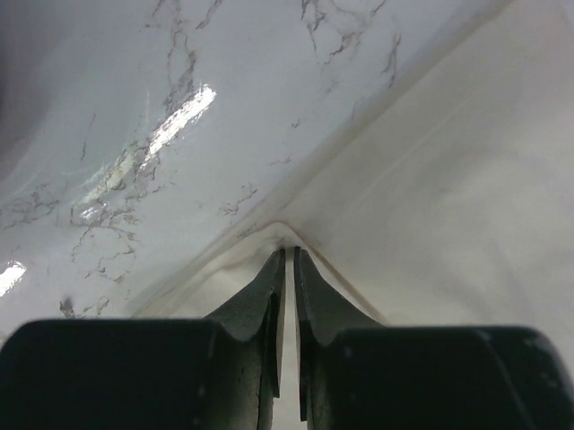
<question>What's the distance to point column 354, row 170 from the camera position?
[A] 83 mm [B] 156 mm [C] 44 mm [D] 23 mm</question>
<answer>B</answer>
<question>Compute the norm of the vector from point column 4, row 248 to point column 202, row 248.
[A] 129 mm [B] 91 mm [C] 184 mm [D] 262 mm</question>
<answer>B</answer>
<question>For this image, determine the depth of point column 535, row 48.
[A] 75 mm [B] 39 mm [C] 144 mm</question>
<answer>C</answer>
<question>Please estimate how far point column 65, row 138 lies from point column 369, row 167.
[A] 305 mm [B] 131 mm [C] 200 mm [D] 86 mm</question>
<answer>B</answer>
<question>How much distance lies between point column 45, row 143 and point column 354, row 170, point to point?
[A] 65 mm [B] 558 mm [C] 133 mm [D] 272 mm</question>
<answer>C</answer>
